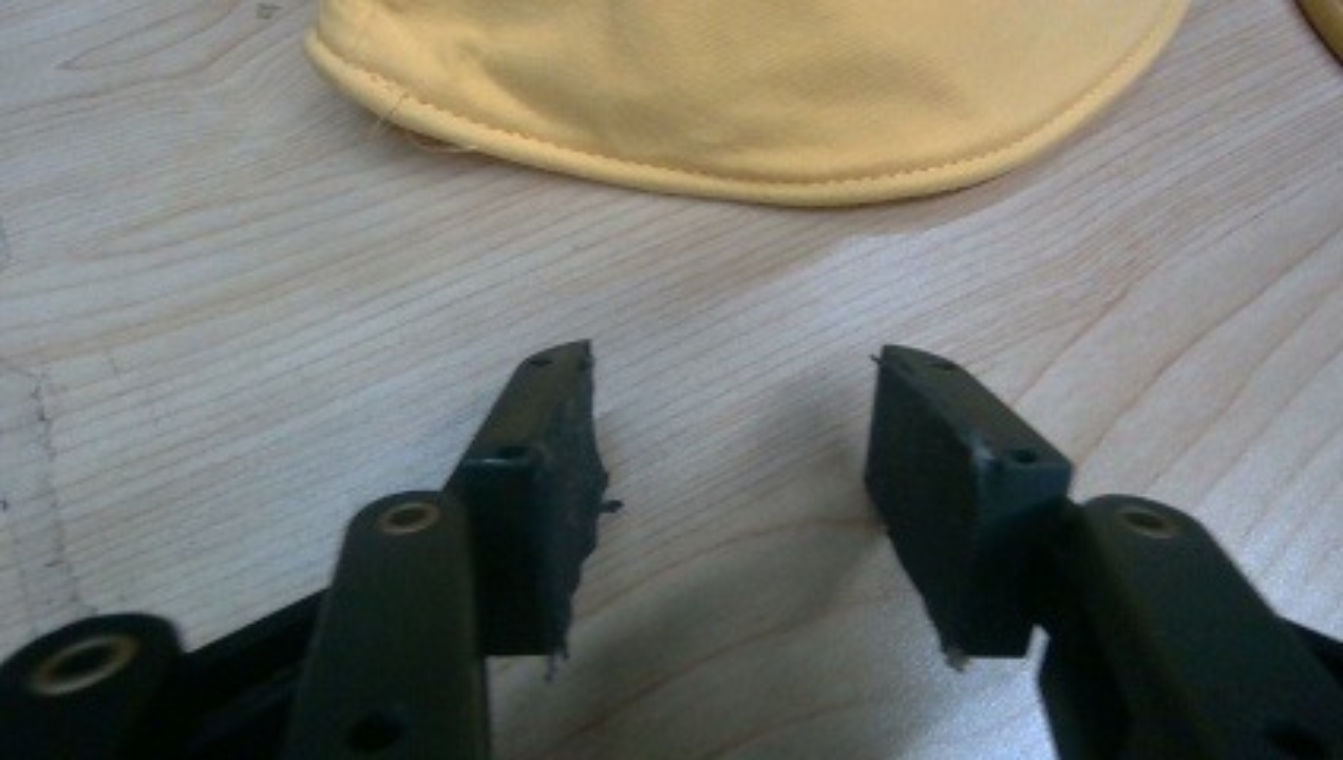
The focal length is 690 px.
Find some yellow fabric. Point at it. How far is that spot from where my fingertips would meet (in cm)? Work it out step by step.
Where the fingertips would meet: at (730, 426), depth ≈ 11.4 cm
Yellow fabric: at (768, 102), depth ≈ 11.7 cm
Ahead = object depth - fingertip depth = 11.7 - 11.4 = 0.3 cm
Right of the fingertips ≈ 0.7 cm
Down from the fingertips ≈ -5.5 cm
Straight-line distance = √(ahead² + right² + down²) = √(0.3² + 0.7² + (-5.5)²) = 5.6 cm
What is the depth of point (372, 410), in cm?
11.4
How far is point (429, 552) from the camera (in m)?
0.063
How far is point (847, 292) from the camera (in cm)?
12.3
